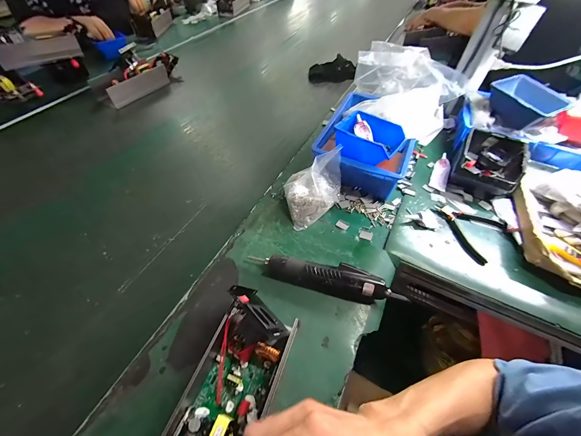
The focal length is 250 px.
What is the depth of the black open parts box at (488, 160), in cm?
58.9
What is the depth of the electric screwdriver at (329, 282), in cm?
44.2
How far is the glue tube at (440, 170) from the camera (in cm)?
62.7
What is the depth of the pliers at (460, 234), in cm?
52.9
